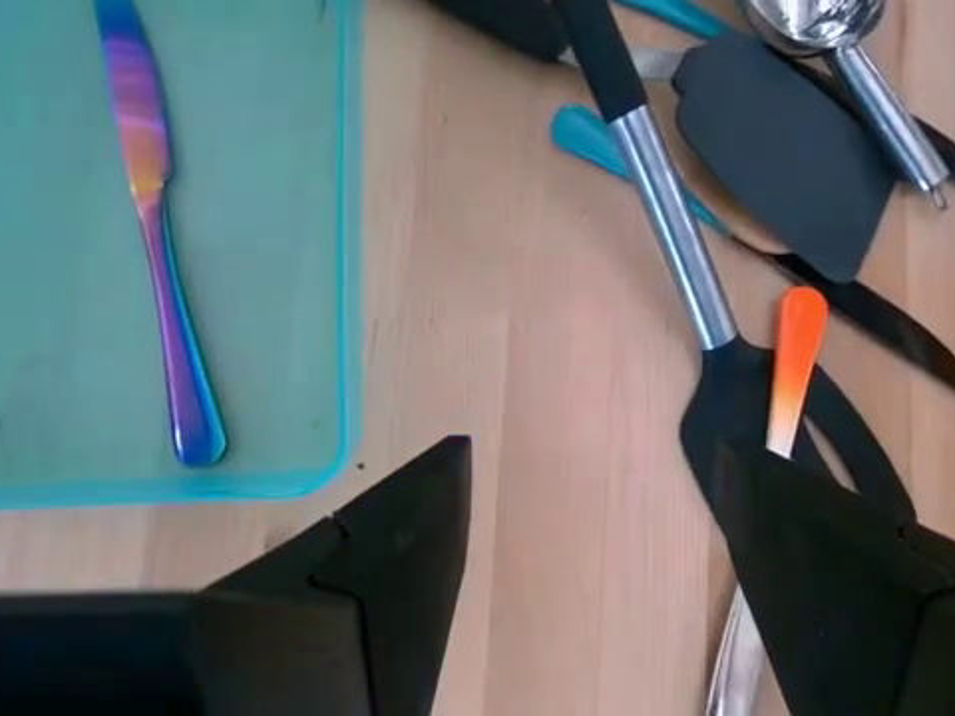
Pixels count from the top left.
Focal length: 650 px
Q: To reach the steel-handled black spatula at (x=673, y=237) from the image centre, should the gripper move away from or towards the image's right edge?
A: towards
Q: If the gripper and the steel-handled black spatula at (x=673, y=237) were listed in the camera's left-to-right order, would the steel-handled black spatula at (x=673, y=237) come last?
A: yes
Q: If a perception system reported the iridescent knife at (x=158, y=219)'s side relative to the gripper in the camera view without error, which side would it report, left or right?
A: left
